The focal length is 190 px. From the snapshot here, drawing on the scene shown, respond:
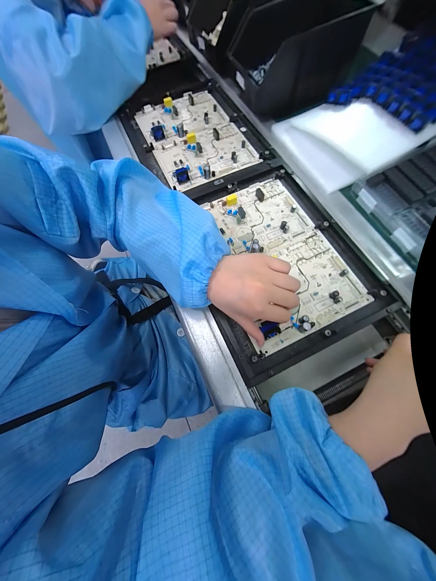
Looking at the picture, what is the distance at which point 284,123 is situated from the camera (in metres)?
0.406

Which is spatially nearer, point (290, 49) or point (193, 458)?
point (193, 458)

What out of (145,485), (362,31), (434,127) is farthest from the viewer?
(362,31)

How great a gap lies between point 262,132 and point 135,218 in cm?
37.1

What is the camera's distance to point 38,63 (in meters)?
0.359

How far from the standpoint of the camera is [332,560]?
0.591ft

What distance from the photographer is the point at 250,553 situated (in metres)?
0.150

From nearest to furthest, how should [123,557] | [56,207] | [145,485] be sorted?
[123,557], [145,485], [56,207]

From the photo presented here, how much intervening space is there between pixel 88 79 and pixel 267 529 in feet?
2.390

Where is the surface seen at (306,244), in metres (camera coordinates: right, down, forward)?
(0.155, -0.080, 0.336)

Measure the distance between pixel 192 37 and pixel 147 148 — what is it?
364mm

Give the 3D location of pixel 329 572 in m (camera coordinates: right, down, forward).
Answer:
(0.100, 0.254, 0.173)

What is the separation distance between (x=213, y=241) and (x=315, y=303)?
191 mm

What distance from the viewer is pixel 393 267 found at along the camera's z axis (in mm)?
303

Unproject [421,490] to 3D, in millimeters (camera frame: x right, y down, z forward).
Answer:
(312, 308, 296)

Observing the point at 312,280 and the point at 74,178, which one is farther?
the point at 312,280

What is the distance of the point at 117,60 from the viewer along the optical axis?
1.328 ft

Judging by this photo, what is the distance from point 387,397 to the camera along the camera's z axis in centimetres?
18.8

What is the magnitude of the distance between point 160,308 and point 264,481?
14.10 inches

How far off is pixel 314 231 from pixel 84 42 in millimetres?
559

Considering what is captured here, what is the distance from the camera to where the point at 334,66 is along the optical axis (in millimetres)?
416

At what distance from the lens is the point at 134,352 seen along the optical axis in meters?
0.369

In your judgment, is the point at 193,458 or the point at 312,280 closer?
the point at 193,458
